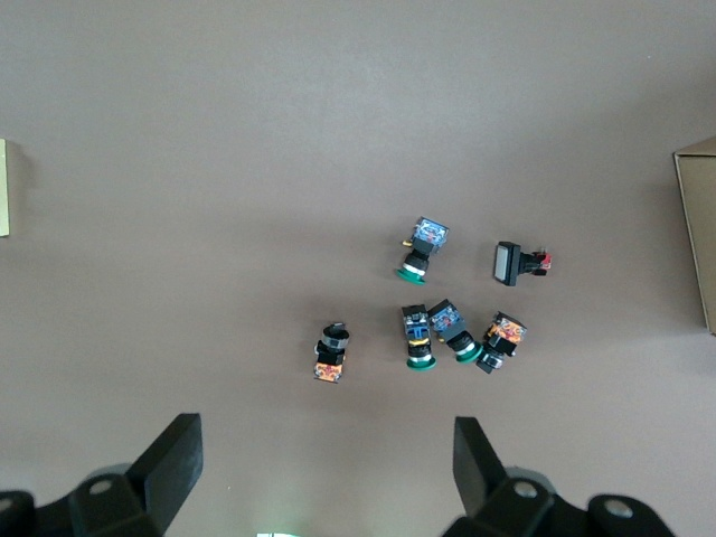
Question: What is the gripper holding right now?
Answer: Nothing

Question: Guess how far the green-capped buttons at x=418, y=348 is from the lens. In centimeters, please. Return JSON.
Answer: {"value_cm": 54.8}

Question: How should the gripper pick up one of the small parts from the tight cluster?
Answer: Close the fingers gently around one part's body, taking care not to knock the parts next to it.

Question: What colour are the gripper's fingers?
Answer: The gripper's fingers are black.

Question: Give me the depth of the point at x=5, y=225. In centimeters, please. Return JSON.
Answer: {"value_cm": 54.1}

